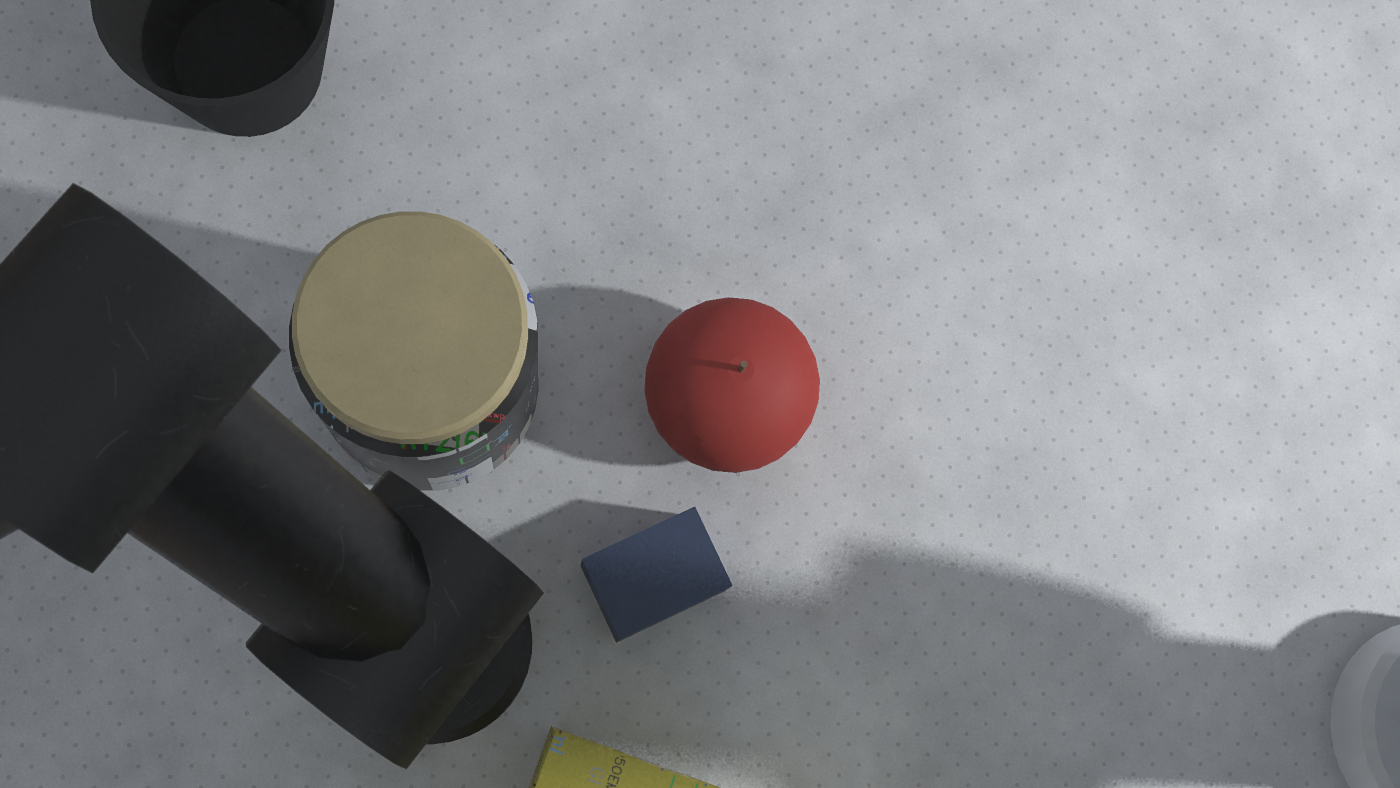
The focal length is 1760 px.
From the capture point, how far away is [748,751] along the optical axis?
0.705m

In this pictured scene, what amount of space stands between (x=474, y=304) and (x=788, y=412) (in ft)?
0.445

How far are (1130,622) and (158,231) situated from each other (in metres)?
0.430

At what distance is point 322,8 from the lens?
27.15 inches

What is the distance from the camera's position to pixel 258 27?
2.416 feet

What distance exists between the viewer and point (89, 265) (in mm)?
369

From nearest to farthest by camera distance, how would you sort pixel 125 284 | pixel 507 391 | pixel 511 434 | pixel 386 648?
pixel 125 284
pixel 386 648
pixel 507 391
pixel 511 434

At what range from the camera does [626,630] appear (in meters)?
0.678

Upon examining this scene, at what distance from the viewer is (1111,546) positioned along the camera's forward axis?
0.733 m

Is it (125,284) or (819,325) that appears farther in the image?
(819,325)

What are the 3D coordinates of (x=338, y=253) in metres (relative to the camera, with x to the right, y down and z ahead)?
(-0.124, -0.048, 0.605)

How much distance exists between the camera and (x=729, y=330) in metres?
0.672

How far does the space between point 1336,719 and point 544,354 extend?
0.356 meters

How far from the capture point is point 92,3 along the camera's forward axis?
0.658 meters

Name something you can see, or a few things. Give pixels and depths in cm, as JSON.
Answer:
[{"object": "jar", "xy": [417, 348], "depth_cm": 60.2}]

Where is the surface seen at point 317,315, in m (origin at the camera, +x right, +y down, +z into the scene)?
(-0.130, -0.027, 0.601)

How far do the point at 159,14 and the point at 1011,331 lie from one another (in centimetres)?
37.4

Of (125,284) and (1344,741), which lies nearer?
(125,284)
